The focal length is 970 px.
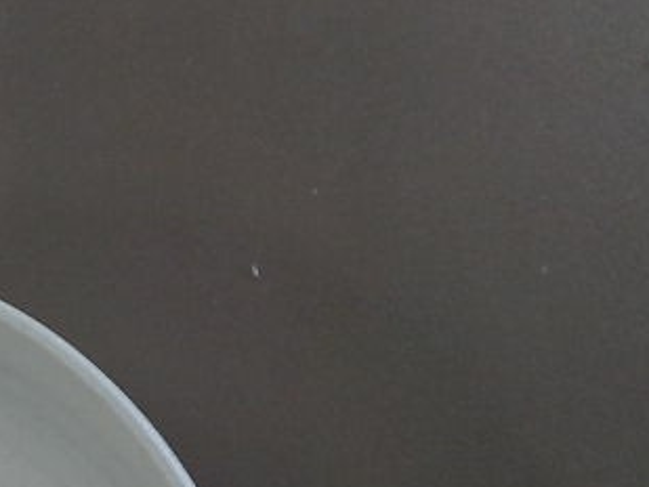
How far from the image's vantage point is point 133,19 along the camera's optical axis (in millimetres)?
219

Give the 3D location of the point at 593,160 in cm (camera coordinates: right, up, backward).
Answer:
(5.1, 1.6, -19.4)

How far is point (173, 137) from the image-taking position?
209 millimetres

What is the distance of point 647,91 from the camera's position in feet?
0.642

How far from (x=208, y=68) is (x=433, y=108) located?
4.9 centimetres

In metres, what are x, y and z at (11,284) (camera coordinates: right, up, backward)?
(-0.068, -0.009, -0.207)

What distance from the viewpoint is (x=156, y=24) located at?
217 millimetres

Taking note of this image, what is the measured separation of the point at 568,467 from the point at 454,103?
0.242ft

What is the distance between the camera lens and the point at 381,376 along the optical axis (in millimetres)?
189

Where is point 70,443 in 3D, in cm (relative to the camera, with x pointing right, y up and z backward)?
(-5.1, -4.0, -18.8)

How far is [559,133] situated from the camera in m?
0.196

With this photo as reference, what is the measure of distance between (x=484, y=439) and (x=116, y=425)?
0.070 meters

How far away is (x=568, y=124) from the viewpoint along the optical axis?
7.73 inches

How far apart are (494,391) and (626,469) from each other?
0.026 m

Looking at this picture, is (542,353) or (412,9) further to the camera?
(412,9)

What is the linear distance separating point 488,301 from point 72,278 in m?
0.086

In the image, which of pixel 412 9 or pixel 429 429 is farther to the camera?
pixel 412 9

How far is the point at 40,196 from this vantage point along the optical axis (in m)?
0.211

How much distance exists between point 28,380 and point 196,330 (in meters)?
0.036

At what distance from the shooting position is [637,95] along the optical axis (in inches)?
7.70

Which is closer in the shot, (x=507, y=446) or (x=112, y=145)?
(x=507, y=446)
